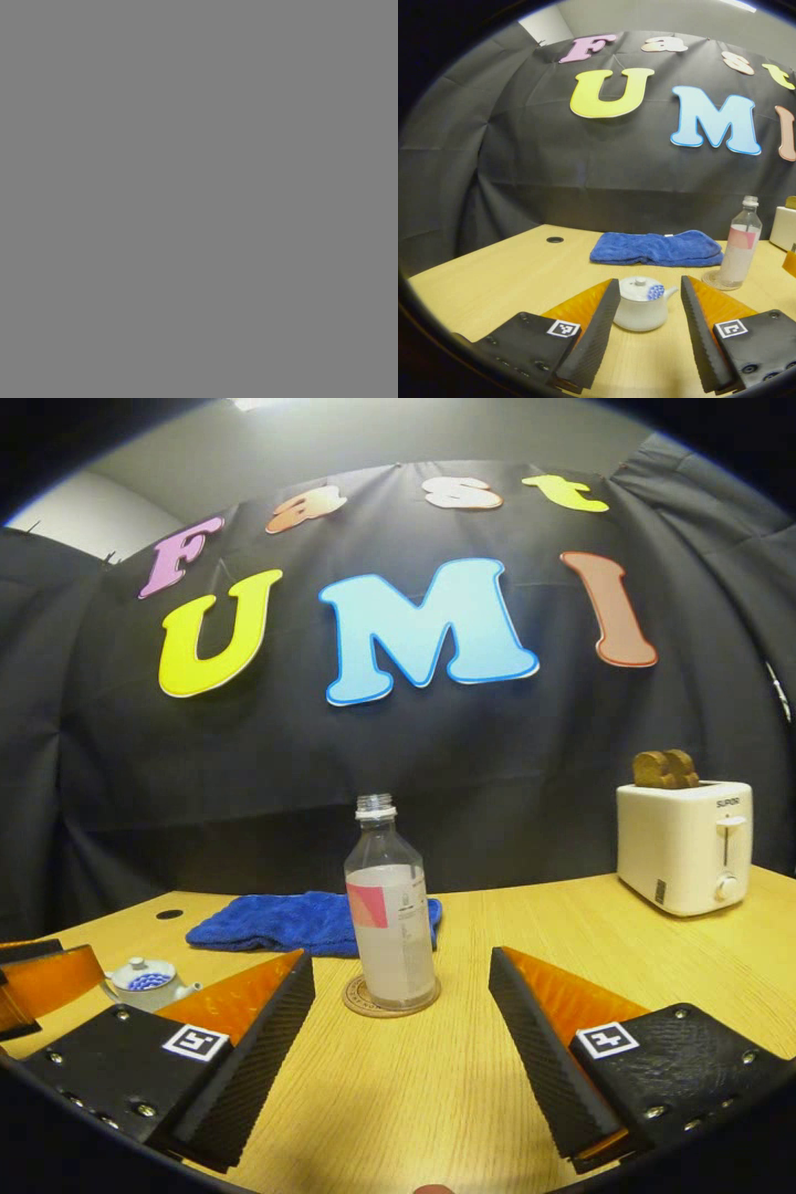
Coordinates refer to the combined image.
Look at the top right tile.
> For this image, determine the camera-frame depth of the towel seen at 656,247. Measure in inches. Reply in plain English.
The towel seen at 656,247 lies at roughly 16.7 inches from the camera.
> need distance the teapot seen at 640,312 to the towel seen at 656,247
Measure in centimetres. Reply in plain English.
Measured point to point, the teapot seen at 640,312 and the towel seen at 656,247 are 27.5 centimetres apart.
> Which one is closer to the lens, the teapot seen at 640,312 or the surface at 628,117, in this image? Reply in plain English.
Between the teapot seen at 640,312 and the surface at 628,117, the one more in the foreground is the teapot seen at 640,312.
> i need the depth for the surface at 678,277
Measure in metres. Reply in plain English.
Measured from the camera, the surface at 678,277 is 0.322 metres away.
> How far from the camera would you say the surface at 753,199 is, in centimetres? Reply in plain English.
Relative to the camera, the surface at 753,199 sits at a depth of 22.3 centimetres.
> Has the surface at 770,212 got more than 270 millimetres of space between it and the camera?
yep
